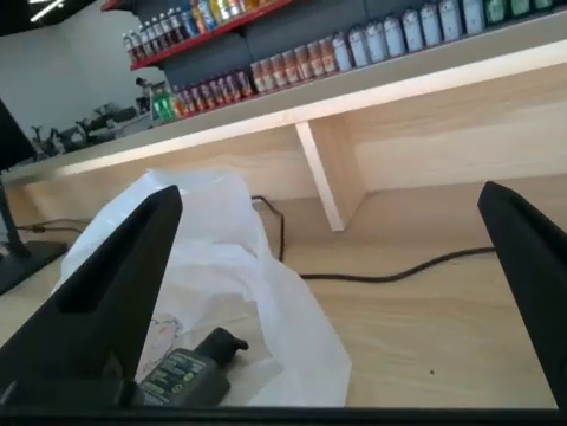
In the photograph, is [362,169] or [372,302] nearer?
[372,302]

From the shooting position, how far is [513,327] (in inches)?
12.09

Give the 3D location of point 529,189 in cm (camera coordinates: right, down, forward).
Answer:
(29.6, -2.8, 44.7)

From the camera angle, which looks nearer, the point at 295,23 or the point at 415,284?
the point at 415,284

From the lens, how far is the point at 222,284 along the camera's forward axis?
0.446 metres

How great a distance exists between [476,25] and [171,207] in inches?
75.50

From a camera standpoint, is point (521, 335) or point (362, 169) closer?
point (521, 335)

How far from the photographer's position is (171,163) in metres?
0.767

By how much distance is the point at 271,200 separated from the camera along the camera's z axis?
700mm

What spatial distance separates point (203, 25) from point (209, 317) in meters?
2.290

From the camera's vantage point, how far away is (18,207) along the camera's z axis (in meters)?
1.099

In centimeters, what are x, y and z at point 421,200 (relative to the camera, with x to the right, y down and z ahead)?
(19.4, -1.8, 53.3)

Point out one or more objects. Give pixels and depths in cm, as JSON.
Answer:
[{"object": "bottle", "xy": [194, 367], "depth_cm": 33.7}, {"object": "bag", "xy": [200, 247], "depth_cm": 43.3}]

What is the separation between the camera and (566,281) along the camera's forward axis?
0.079m

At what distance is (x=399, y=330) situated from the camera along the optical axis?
1.143 ft

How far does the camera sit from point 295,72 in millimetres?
2183

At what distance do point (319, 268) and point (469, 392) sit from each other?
0.781 ft

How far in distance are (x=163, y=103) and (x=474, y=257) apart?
2.811 metres
